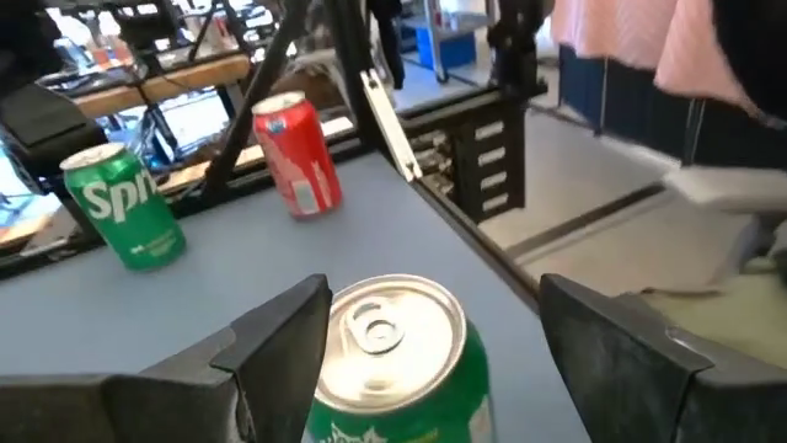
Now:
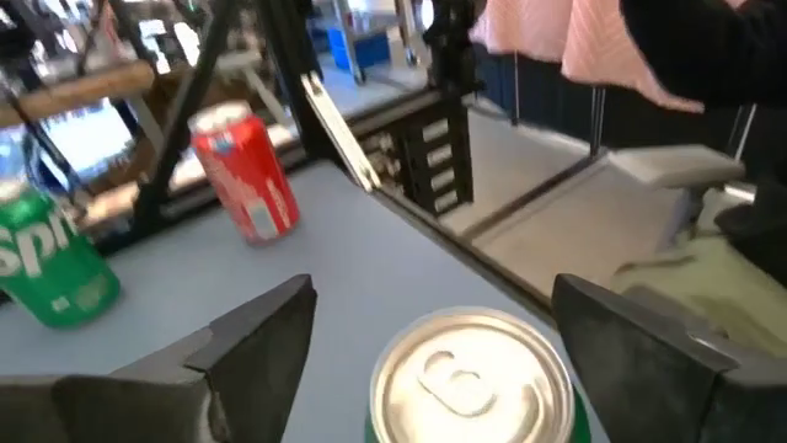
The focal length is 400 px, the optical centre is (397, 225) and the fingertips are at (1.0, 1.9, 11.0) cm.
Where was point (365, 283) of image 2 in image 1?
[386, 266]
